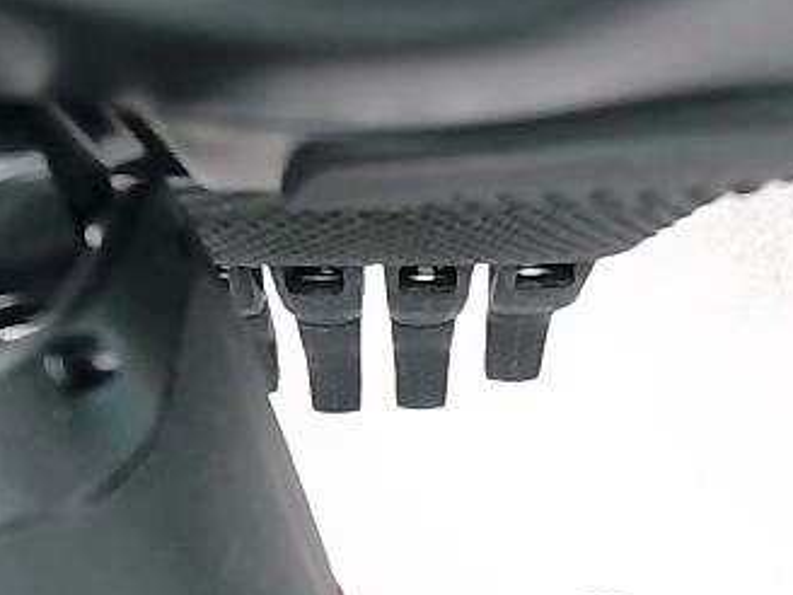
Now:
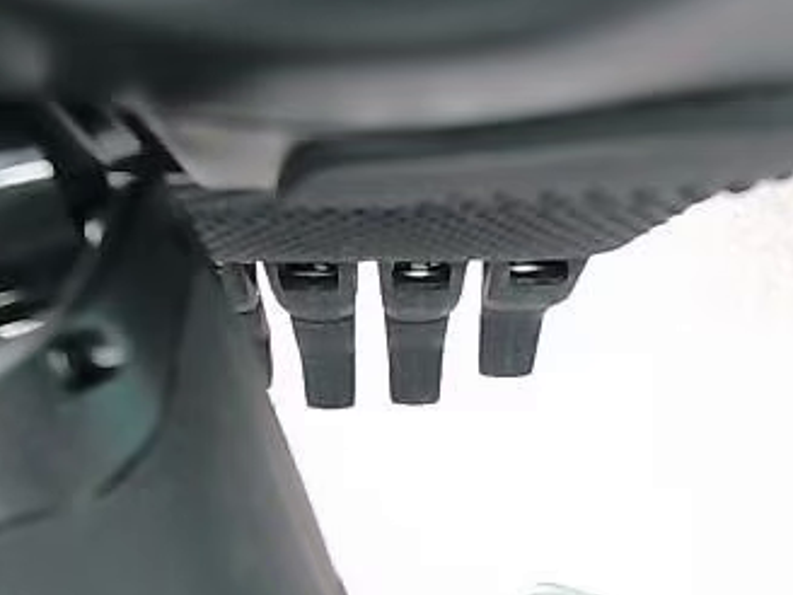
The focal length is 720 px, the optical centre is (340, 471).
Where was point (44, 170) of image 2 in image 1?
moved
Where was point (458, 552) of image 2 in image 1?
[472, 564]
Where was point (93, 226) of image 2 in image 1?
on the gripper
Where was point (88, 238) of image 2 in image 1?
on the gripper
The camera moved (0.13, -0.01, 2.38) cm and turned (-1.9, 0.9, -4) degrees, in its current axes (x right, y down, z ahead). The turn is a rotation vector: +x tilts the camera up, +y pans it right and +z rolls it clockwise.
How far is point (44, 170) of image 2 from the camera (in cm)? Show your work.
In image 1: it moved, so can't triangulate
Estimated depth ≈ 5.4 cm
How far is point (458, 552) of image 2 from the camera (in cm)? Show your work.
In image 1: (472, 564)
Lens distortion: small
Without the rotation = (472, 564) rotated by (1.9, -0.9, 4) degrees = (454, 548)
Shift in x = 454 - 458 = -4 px, too small to triangulate
Estimated depth ≈ 47.5 cm
